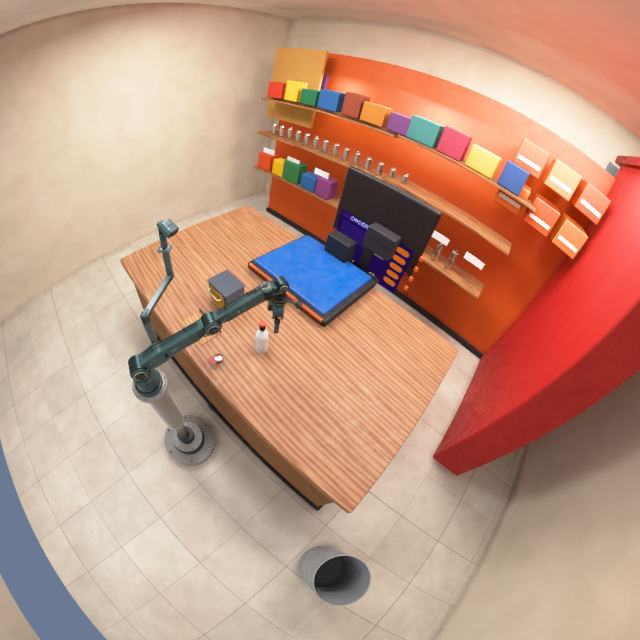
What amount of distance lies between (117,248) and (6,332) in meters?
1.796

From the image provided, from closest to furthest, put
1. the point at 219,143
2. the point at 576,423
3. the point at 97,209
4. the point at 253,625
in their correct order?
the point at 253,625 < the point at 576,423 < the point at 97,209 < the point at 219,143

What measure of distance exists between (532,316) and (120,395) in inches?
135.90

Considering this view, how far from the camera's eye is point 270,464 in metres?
1.739

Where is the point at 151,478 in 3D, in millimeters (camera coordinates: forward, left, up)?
(1515, 1174, -1104)

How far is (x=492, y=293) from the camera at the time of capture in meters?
2.424

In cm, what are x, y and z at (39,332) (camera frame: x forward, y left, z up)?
(191.3, 291.6, -13.0)

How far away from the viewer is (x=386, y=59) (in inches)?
81.57

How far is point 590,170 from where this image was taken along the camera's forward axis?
1242 millimetres

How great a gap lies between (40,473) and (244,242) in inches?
101.21

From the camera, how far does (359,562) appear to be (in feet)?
3.680

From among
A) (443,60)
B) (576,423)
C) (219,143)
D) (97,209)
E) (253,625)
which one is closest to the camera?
(253,625)

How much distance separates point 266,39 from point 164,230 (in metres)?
3.464

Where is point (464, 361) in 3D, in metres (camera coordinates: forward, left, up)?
(2.768, -1.560, -0.448)

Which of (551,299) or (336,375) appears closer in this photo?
(336,375)

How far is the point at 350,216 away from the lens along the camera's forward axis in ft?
6.367

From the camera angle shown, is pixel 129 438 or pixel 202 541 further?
pixel 129 438

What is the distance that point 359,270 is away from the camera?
199.4cm

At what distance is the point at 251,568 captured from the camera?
1.283 metres

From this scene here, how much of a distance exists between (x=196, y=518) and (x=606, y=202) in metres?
3.454

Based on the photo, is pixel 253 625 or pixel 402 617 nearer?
pixel 253 625

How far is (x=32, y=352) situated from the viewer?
1762 mm

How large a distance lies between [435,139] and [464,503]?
2848 mm
